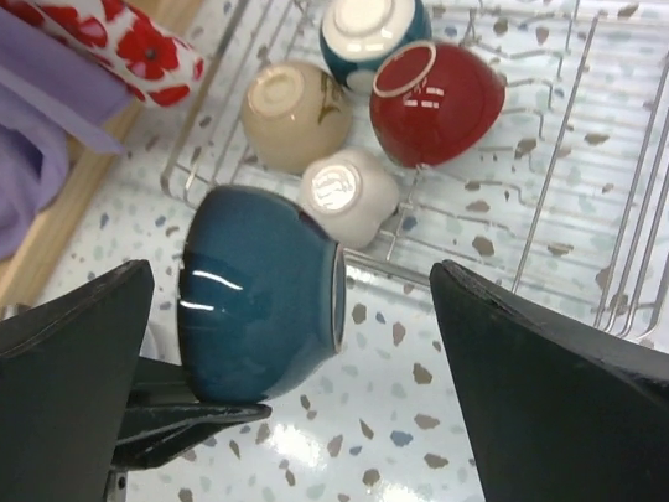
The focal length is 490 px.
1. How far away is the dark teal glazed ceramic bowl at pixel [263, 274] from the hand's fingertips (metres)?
About 0.078 metres straight-line.
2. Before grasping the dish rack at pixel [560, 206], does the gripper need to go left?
No.
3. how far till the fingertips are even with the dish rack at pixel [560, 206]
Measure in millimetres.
About 197 millimetres.
